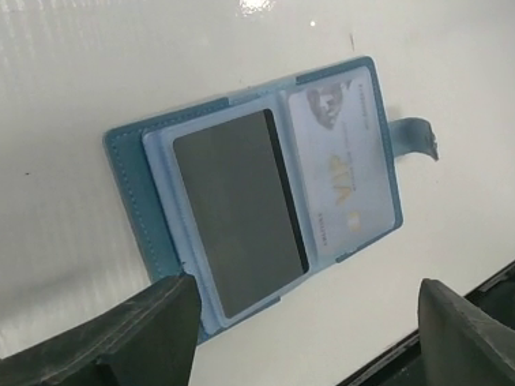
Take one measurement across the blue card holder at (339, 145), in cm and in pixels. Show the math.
Actual size ≈ 9.7 cm
Opposite edges: (251, 89), (314, 272)
Size in the image = √((314 − 251)² + (272 − 89)²) = 194 px
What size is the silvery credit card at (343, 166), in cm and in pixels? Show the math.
Actual size ≈ 9.4 cm
Opposite edges: (327, 77), (359, 248)
Size in the image = √((359 − 327)² + (248 − 77)²) = 174 px
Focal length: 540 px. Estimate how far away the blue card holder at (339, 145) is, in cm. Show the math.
Depth = focal length × actual size / size in the image = 540 × 9.7 / 194 = 27.0 cm
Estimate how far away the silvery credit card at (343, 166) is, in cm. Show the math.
Depth = focal length × actual size / size in the image = 540 × 9.4 / 174 = 29.2 cm
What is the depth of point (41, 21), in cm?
18.9
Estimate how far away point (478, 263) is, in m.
0.405
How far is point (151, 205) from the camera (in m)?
0.221
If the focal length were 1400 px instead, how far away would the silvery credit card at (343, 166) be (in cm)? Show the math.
Depth = focal length × actual size / size in the image = 1400 × 9.4 / 174 = 75.6 cm
